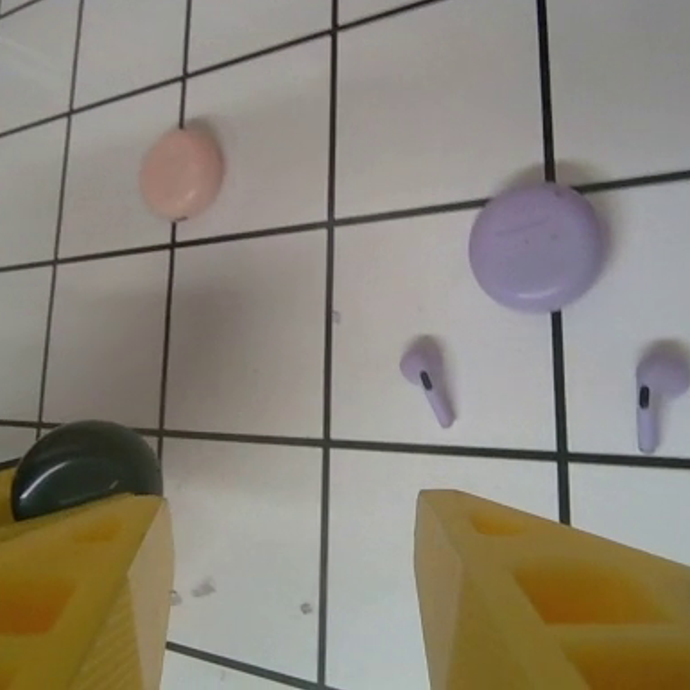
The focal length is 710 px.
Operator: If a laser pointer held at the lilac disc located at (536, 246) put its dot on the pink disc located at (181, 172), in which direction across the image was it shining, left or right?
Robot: Left
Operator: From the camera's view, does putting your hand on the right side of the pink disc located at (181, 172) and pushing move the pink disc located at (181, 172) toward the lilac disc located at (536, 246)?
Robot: No
